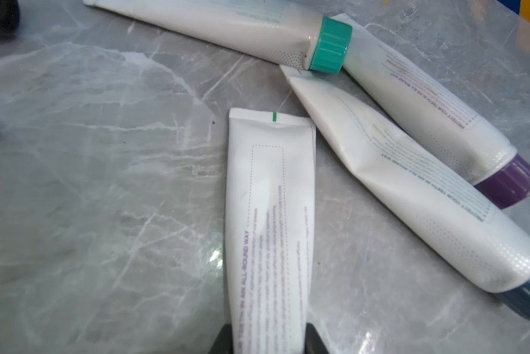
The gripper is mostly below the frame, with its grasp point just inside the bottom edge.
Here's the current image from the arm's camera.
would 6 cm of forward travel leave the gripper short of the white toothpaste tube located at (270, 224)
[A] No
[B] Yes
A
Could you tell me the side and height adjustment to line the gripper up with the white toothpaste tube located at (270, 224)?
[A] 0.0 cm right; 2.9 cm up
[B] 0.0 cm right; 2.9 cm down
A
